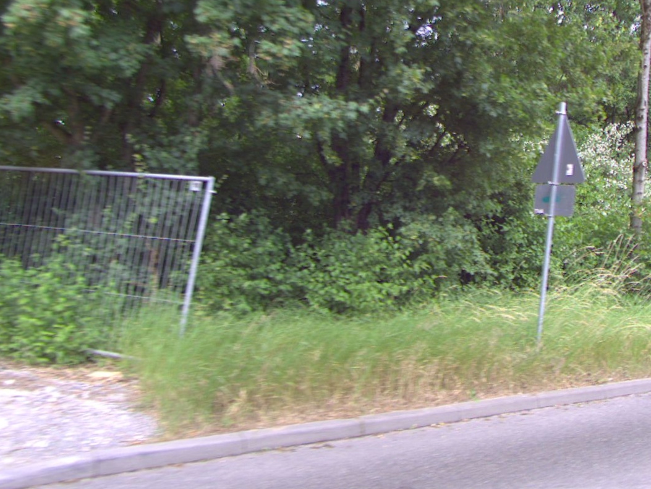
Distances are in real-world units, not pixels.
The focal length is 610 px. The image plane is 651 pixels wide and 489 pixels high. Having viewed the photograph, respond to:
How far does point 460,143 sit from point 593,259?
13.8 feet

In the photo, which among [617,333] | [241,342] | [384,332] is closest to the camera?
[241,342]

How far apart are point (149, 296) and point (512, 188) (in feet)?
23.0

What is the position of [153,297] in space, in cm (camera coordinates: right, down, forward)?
(-175, 52, 639)

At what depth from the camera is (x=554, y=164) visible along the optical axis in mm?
6508

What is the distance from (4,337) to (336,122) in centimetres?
396

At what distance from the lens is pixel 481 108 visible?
7.44m

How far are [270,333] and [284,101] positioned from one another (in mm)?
2286

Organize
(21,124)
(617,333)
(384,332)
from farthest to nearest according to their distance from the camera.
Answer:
(617,333), (21,124), (384,332)

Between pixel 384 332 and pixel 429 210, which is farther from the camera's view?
pixel 429 210

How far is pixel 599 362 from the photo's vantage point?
22.1 ft

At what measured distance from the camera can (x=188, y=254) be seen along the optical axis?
7463 millimetres

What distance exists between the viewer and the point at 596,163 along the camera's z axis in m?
15.8

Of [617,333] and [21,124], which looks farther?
[617,333]

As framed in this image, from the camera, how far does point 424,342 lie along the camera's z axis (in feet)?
19.2

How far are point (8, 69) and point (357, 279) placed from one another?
4.46m

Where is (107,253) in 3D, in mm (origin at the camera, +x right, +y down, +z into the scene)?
(-2516, 101, 7298)

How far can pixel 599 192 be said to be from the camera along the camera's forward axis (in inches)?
530

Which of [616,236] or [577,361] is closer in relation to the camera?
[577,361]

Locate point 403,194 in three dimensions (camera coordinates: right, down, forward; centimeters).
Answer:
(113, -69, 868)

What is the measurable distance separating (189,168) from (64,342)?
2.19 meters

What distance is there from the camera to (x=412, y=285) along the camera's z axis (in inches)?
346

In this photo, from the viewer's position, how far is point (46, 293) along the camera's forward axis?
21.3 ft
